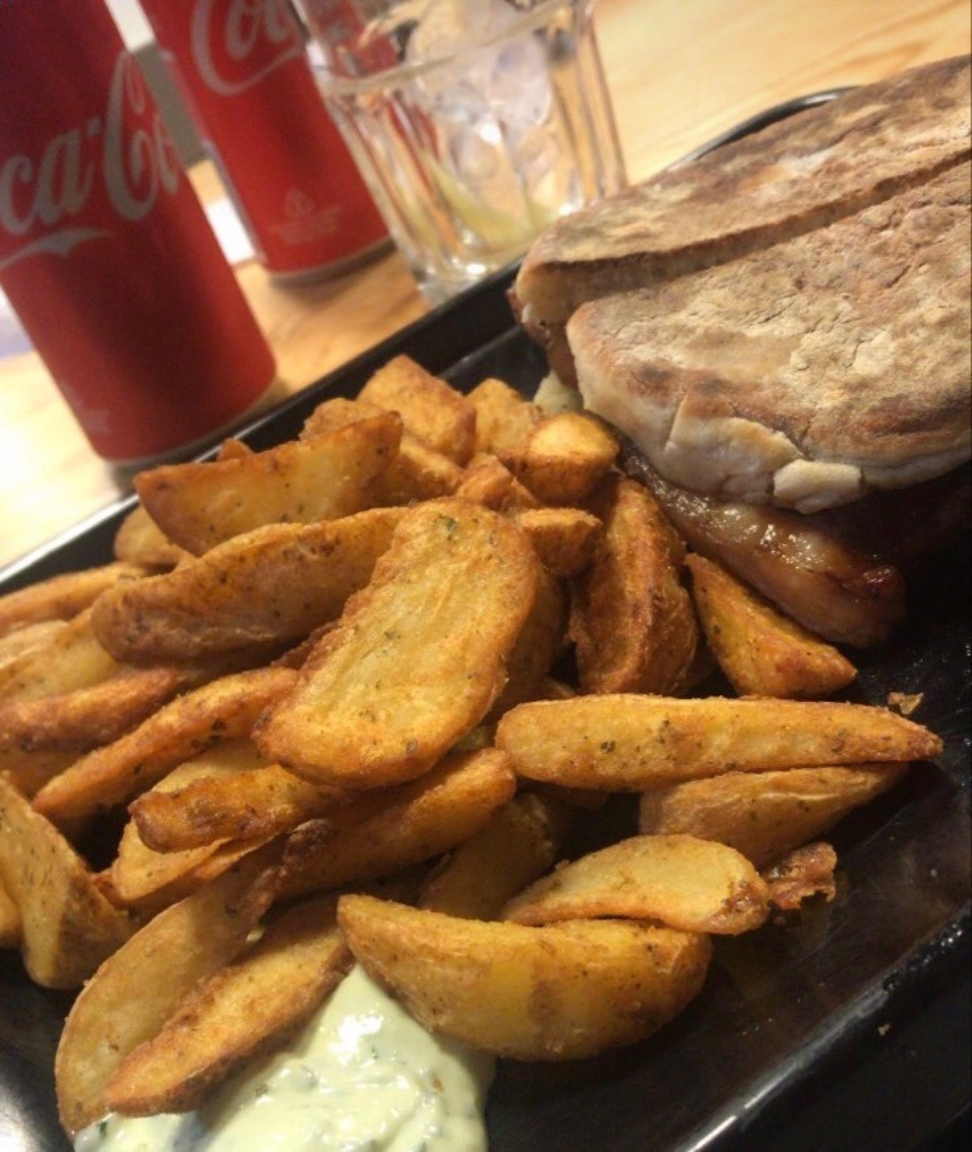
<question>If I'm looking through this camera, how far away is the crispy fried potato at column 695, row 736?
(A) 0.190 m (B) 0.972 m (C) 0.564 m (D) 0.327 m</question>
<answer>D</answer>
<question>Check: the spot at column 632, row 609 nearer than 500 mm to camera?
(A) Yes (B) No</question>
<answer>A</answer>
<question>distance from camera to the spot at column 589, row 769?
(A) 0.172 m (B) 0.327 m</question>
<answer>B</answer>
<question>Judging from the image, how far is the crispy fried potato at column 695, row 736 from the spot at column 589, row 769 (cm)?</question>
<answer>2.1 cm.</answer>
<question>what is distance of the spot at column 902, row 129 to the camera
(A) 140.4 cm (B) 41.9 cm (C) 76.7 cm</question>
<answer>B</answer>
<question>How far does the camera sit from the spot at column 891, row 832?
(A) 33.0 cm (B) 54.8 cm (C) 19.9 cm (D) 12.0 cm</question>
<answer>A</answer>
